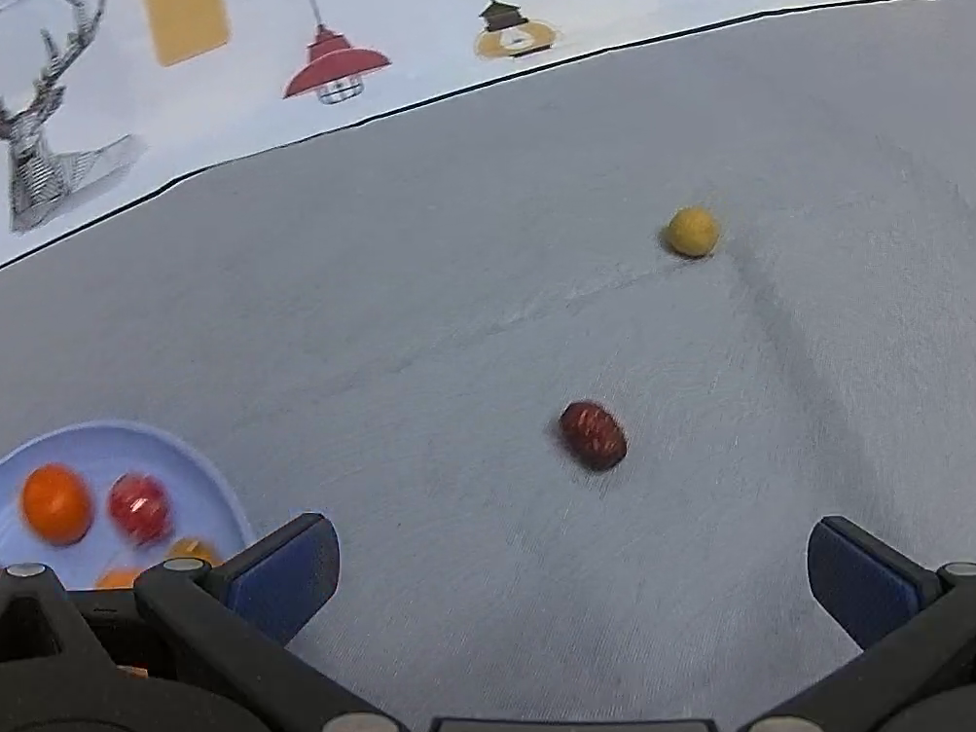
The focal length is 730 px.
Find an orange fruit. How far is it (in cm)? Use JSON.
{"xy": [54, 502], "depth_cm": 25.7}
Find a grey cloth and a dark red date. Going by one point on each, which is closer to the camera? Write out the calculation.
Grey cloth: pixel (891, 280), depth ≈ 36.5 cm
Dark red date: pixel (594, 433), depth ≈ 29.8 cm
Compare the depths: 29.8 < 36.5
Answer: dark red date
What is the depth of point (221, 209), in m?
0.409
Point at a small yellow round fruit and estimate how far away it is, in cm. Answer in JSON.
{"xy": [691, 231], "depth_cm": 37.4}
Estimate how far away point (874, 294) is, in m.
0.359
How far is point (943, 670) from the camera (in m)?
0.069
